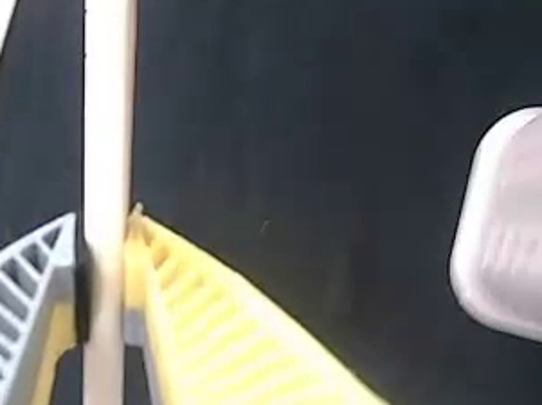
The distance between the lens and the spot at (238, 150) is 308 millimetres.
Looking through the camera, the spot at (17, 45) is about 308 millimetres away.
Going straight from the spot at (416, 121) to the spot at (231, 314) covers 212 millimetres.
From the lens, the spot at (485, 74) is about 311 millimetres away.
